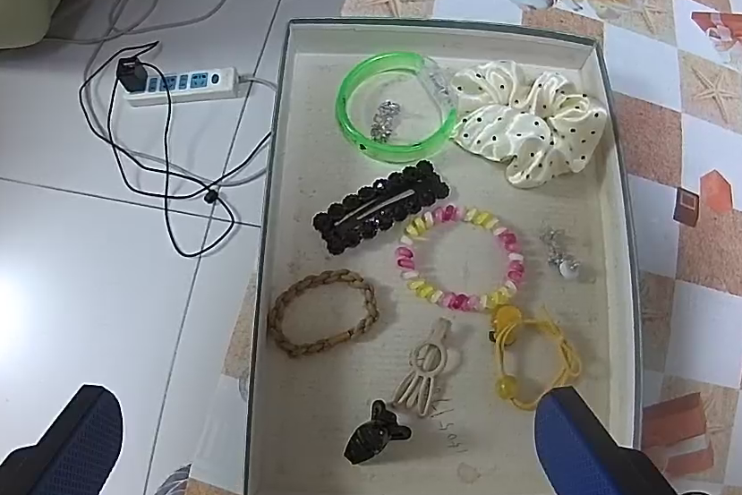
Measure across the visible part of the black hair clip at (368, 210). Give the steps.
Actual size: about 8.0 cm
Edges: (321, 237), (438, 173)
Apparent size = sqrt((438 - 321)^2 + (237 - 173)^2) = 133 px
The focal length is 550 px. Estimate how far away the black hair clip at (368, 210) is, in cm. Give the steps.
Depth = focal length * actual size / apparent size = 550 * 8.0 / 133 = 33.1 cm
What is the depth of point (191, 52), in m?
1.051
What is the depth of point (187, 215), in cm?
95.2
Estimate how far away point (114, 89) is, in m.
1.033
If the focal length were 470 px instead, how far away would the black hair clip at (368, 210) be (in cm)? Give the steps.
Depth = focal length * actual size / apparent size = 470 * 8.0 / 133 = 28.3 cm
